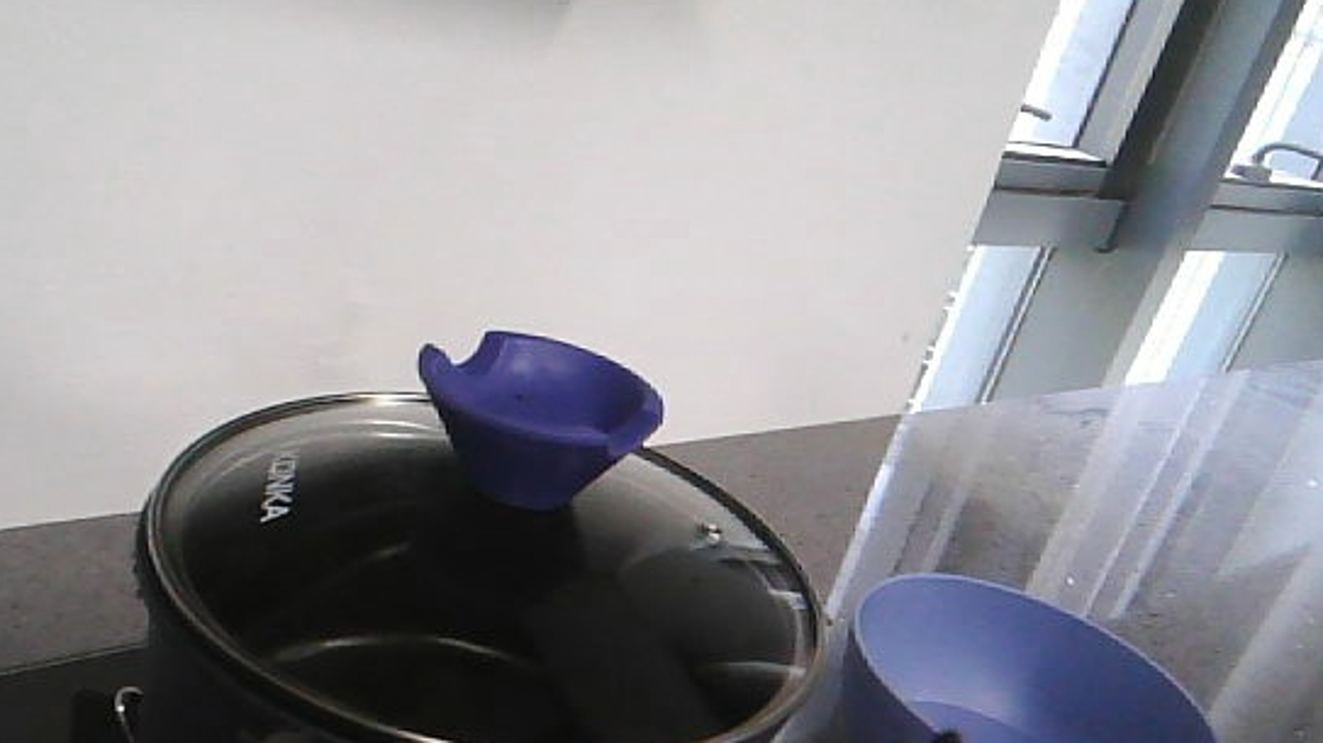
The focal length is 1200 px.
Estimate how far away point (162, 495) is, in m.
0.28
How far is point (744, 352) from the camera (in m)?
0.77
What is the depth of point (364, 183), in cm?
53.6
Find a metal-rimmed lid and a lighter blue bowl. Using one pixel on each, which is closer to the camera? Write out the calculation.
Metal-rimmed lid: pixel (620, 634), depth ~ 27.4 cm
Lighter blue bowl: pixel (1085, 736), depth ~ 52.3 cm
Comparison: 27.4 < 52.3
Closer to the camera: metal-rimmed lid
